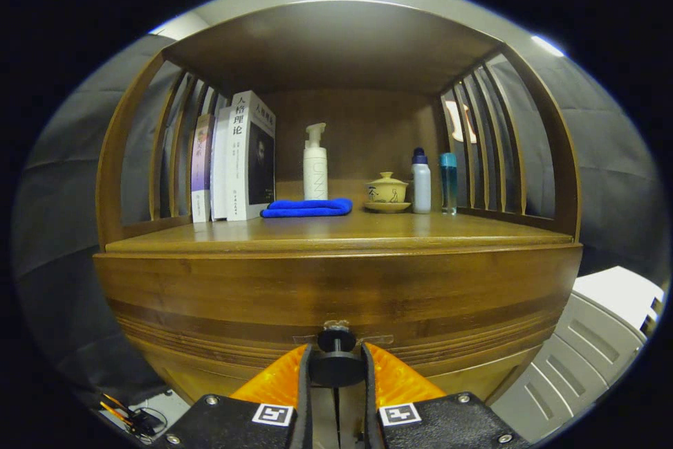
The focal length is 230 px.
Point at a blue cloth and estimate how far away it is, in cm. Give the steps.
Pixel: (283, 207)
Endpoints: (265, 209), (352, 206)
Size in the image = sqrt((352 - 265)^2 + (209 - 206)^2) = 87 px
Physical size: about 13.9 cm
Depth = focal length * physical size / size in the image = 230 * 13.9 / 87 = 36.7 cm
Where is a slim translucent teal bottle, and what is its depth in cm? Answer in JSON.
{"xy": [449, 159], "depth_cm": 35.8}
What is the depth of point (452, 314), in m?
0.15
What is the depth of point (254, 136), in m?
0.32
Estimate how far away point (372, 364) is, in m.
0.11
